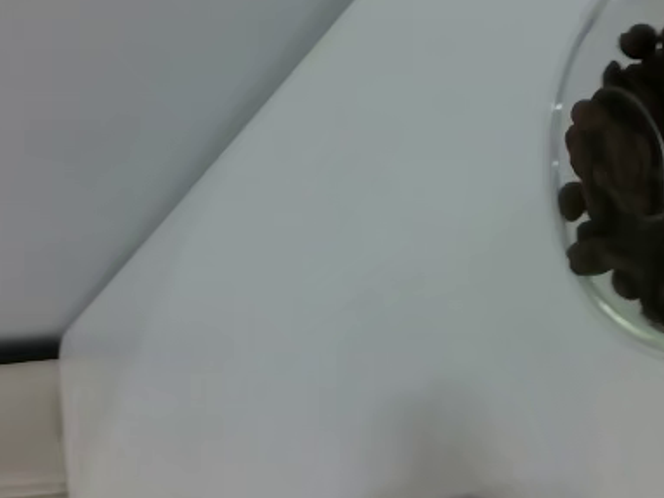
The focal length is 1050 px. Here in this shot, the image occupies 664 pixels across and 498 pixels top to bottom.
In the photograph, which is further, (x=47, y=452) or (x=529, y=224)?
(x=47, y=452)

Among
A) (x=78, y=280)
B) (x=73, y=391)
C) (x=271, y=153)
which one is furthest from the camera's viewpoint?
(x=73, y=391)

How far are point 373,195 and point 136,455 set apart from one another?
1.306 feet

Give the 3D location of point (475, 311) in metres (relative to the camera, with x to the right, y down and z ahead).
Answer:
(0.057, 0.025, 0.414)

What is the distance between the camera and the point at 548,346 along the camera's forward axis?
0.375 metres

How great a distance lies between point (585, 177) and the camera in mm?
245

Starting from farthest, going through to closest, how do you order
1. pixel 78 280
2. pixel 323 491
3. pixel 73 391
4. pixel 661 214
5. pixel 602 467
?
pixel 73 391
pixel 78 280
pixel 323 491
pixel 602 467
pixel 661 214

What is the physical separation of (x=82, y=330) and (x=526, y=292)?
24.71 inches

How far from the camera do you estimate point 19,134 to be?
612 mm

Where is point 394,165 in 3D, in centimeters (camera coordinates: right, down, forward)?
(2.8, -3.7, 47.0)

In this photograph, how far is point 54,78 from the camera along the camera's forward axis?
1.837 feet

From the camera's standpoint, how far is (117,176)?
67.8cm

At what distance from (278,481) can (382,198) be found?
18.5 cm

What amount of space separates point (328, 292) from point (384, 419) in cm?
7.7

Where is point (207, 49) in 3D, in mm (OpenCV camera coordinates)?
(-65, -104, 552)

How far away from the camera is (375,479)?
1.590 ft

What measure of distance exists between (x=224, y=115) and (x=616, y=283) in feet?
1.350

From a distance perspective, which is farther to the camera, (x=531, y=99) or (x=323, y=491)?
(x=323, y=491)

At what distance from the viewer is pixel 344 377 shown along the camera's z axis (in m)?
0.510

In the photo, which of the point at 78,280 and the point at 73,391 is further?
the point at 73,391

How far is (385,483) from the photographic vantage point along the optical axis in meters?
0.475

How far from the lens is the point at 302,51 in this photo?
56.4 centimetres

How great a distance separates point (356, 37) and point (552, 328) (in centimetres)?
19.6
